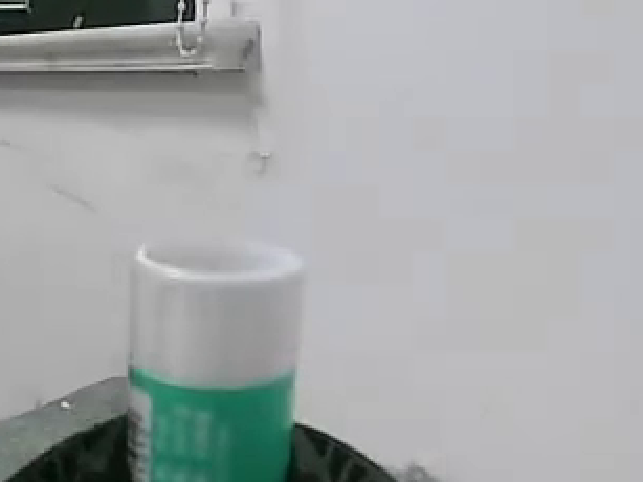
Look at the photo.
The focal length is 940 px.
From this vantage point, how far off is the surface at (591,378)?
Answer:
48.2 cm
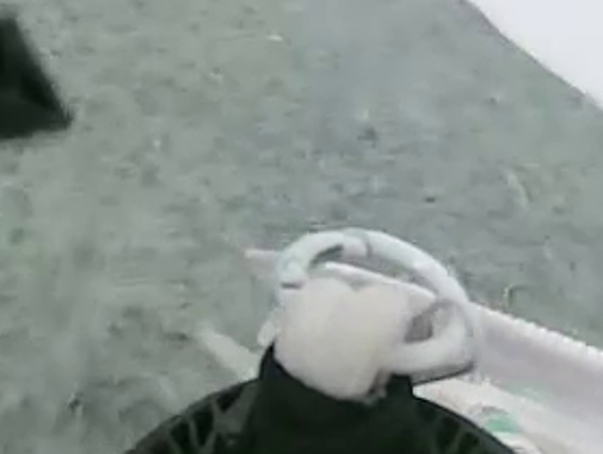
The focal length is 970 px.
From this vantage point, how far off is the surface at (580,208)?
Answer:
40.7 cm
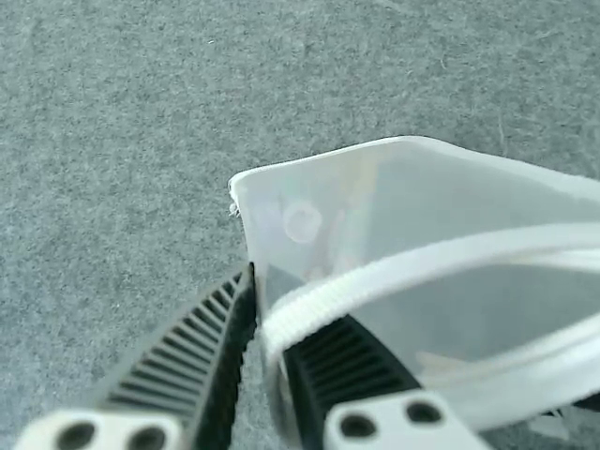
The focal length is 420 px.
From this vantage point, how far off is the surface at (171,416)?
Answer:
7.7 cm
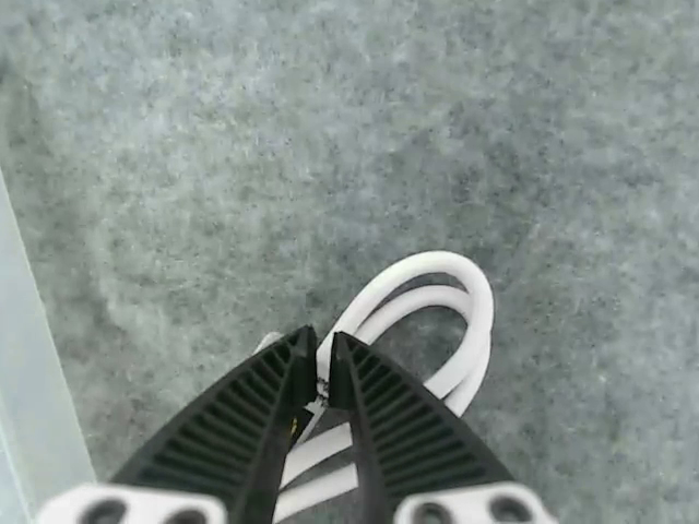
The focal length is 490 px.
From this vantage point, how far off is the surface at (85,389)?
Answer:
13.8 cm
